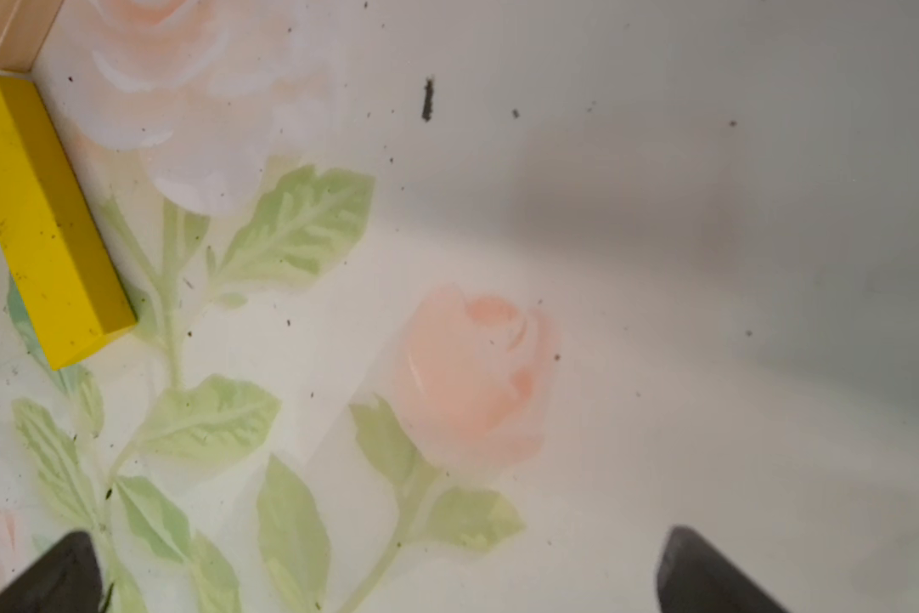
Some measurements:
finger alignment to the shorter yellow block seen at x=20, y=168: Left by 12.1 cm / up by 1.8 cm.
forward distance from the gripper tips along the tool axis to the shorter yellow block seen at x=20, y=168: 11.6 cm.
